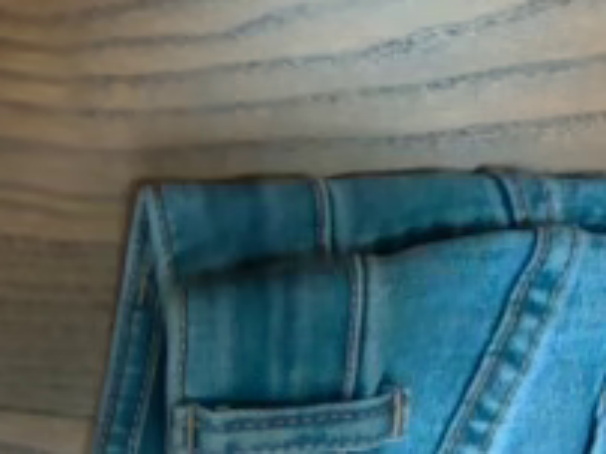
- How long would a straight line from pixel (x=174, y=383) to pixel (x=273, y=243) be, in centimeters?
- Around 4 centimeters.
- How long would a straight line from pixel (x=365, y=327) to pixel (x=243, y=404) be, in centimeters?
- Around 3 centimeters.
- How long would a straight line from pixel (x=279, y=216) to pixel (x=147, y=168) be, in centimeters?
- Around 3 centimeters.
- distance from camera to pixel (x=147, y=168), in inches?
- I'd estimate 9 inches.
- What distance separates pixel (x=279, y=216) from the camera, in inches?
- It's 8 inches away.
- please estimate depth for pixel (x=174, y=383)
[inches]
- It's roughly 8 inches from the lens.
